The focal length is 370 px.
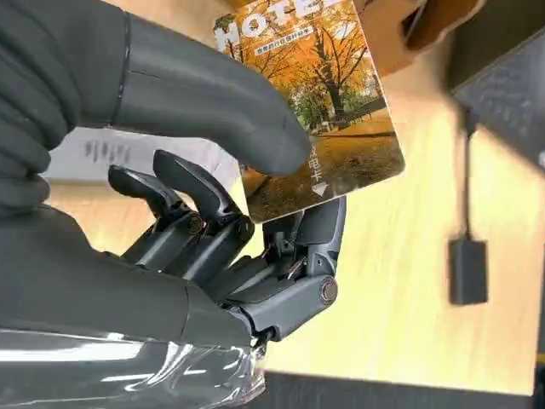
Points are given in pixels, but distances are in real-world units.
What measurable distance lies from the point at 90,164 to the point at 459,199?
14.68 inches

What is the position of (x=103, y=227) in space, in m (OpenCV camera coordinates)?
(-0.103, 0.014, 0.235)

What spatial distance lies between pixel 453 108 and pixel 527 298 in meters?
0.280

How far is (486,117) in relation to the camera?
1.391 ft

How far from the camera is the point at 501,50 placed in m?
0.323

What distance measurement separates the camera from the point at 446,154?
405 millimetres

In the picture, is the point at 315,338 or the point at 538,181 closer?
the point at 315,338

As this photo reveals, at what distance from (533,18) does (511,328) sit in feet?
1.183

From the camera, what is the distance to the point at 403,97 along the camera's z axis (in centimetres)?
37.3

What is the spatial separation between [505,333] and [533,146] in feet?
0.828

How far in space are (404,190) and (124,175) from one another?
0.955ft

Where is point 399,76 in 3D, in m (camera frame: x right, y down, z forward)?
(0.133, -0.133, 0.373)

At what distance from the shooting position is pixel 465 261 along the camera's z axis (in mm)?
386

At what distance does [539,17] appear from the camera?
0.284 metres

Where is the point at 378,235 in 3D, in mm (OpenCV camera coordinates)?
(103, 30, 349)

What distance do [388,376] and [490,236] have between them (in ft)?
0.732

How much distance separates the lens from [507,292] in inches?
17.51

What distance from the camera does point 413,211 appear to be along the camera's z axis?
37.4 centimetres

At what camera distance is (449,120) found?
1.342 ft

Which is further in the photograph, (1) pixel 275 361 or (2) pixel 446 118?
(2) pixel 446 118
